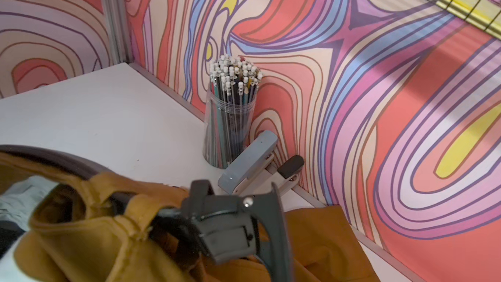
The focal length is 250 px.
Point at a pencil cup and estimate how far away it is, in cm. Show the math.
Location: (228, 117)
Edges: (205, 127), (248, 136)
Span in the image = √((248 - 205)² + (136 - 127)²) = 44 px
Actual span ≈ 8.0 cm
Depth = focal length · actual span / span in the image = 250 · 8.0 / 44 = 45.5 cm
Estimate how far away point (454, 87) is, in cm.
33.6
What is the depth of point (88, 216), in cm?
9.3
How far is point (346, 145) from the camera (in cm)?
46.3
